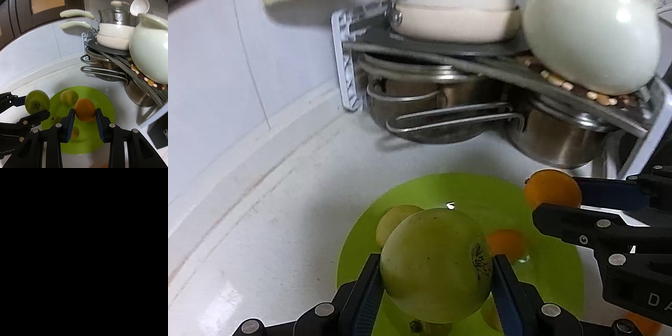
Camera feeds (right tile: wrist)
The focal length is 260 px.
**Question:** From this photo, how wide is the big green apple @ 436,266? Answer in centimetres. Round it. Number only.
**Answer:** 5

**Question:** Which is closer to the camera if you compare the big green apple @ 436,266 and the green plate @ 551,279?
**Answer:** big green apple

**Question:** What distance is the white counter @ 226,266 from the camera at? Answer in centimetres. Round it. Number only.
**Answer:** 21

**Question:** Let me check the distance from the big green apple @ 436,266 to the green plate @ 551,279. Answer in centimetres. Round it. Number only.
**Answer:** 17

